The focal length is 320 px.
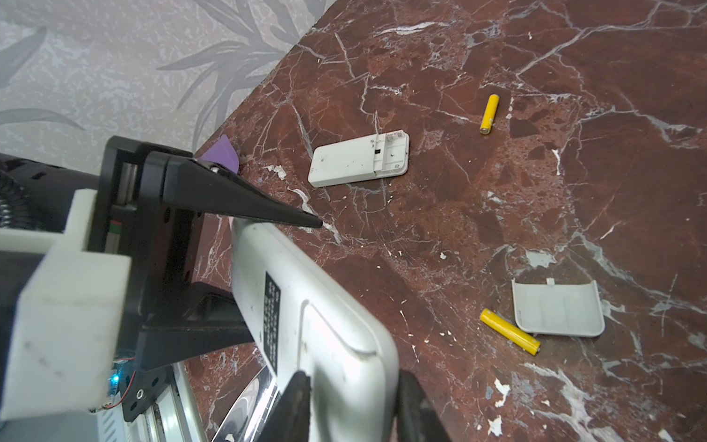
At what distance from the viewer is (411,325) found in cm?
28.8

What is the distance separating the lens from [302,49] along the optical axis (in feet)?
1.910

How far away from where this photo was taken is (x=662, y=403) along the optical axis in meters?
0.205

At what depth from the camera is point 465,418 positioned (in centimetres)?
24.4

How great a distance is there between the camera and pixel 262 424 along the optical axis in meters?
0.298

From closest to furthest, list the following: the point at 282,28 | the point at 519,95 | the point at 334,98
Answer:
the point at 519,95
the point at 334,98
the point at 282,28

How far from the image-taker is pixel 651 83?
28.7 cm

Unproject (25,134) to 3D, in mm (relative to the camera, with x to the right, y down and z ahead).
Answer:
(-531, -131, 497)

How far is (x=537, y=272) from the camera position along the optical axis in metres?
0.263

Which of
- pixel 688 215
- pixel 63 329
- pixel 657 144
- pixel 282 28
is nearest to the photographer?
pixel 63 329

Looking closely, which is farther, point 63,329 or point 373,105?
point 373,105

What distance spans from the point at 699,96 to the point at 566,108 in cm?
9.2

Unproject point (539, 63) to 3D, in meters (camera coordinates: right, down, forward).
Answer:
(0.205, -0.163, 0.346)

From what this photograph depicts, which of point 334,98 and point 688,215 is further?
point 334,98

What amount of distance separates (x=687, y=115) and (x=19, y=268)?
41.7 centimetres

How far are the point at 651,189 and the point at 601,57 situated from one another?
14.7 cm

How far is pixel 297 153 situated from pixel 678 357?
16.55 inches

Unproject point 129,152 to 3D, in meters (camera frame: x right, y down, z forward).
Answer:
(-0.101, -0.029, 0.140)

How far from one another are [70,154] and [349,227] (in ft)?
1.767

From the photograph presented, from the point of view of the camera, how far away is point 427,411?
7.7cm

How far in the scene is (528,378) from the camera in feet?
0.781

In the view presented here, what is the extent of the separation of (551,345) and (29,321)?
0.284 m

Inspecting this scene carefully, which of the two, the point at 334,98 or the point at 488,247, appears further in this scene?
the point at 334,98
